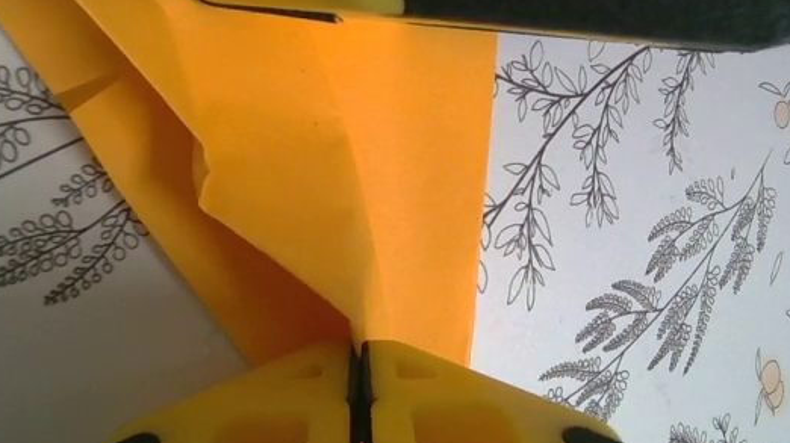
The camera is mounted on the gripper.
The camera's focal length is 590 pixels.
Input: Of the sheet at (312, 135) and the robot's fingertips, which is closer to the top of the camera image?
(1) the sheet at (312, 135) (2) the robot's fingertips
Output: (1)
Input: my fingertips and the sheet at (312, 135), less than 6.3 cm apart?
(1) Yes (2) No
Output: (1)
